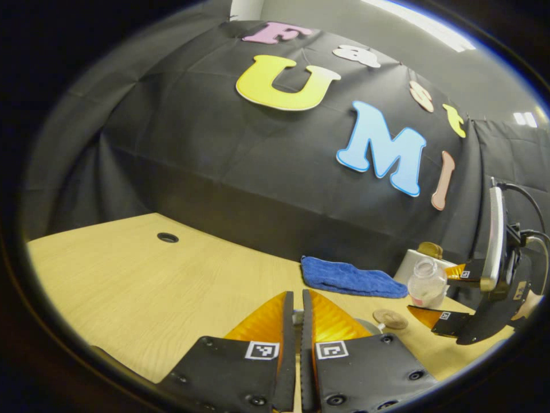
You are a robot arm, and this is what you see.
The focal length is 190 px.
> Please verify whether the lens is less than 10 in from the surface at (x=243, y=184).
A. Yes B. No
B
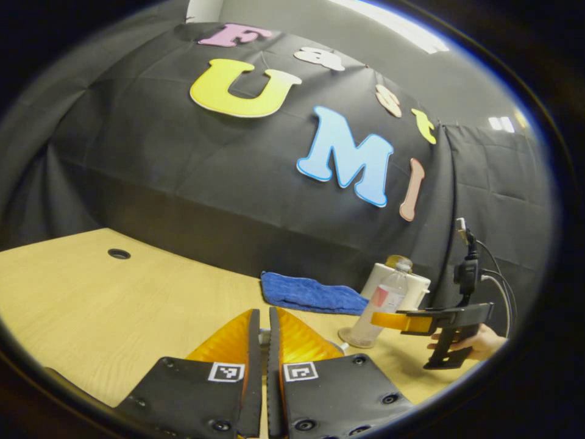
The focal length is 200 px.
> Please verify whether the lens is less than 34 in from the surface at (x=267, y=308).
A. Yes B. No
A
